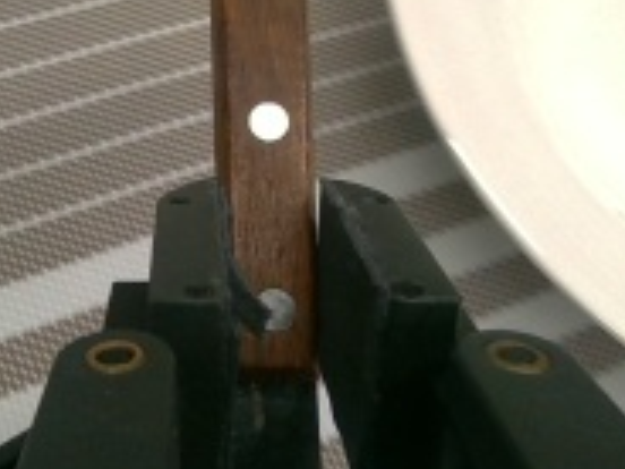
Could you work out the distance between point 494,79 and the wooden handle seen at 259,83? Tell me briefly.
Answer: Close to 9.2 cm.
How far off is point 429,69 from point 283,93? Tell me briefly.
Answer: Somewhere around 7.1 cm.
Pick the nearer of point 392,107 and the wooden handle seen at 259,83. Tell me briefly.
Answer: Pretty sure it's the wooden handle seen at 259,83.
Which would the camera see as farther away: point 429,69 or point 358,79? Tell me briefly.
Answer: Point 358,79, by depth.
Please estimate how far point 15,192 lies from point 392,107. Tell me briefly.
Answer: They're about 9.9 cm apart.
Seen from the camera, which is farther off, point 15,192 or point 283,93? Tell me briefly.
Answer: Point 15,192 is further away.
Length of the straight line joining point 358,79 and point 140,134? Tell me briefly.
Answer: Roughly 6.1 cm in a straight line.
